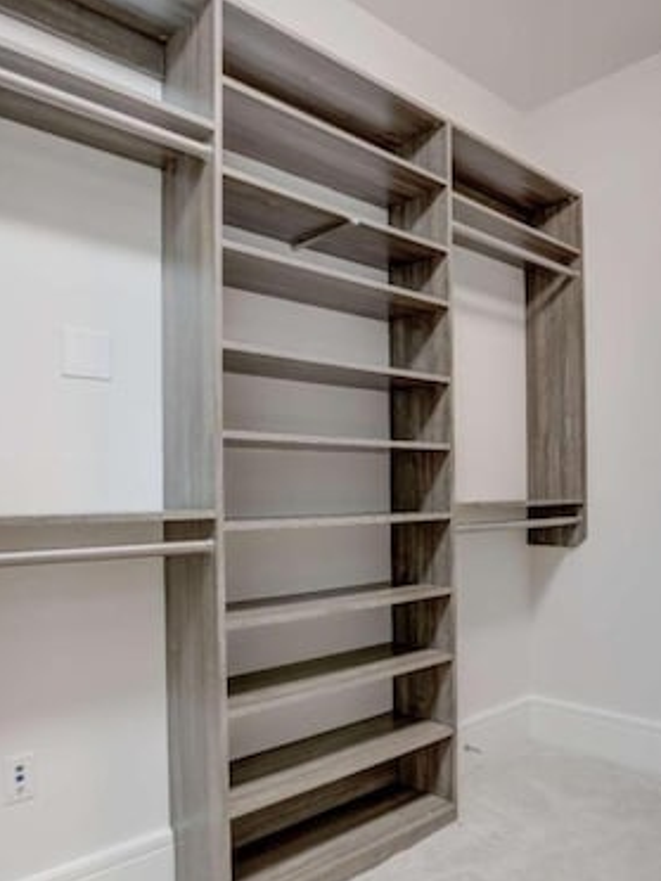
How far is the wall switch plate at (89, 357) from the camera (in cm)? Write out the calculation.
Edge pixels: (87, 328), (87, 379)
Physical size ≈ 12.5 cm
Apparent size = 379 − 328 = 51 px
Focal length ≈ 690 px
Depth = focal length × physical size / apparent size = 690 × 12.5 / 51 = 169.1 cm
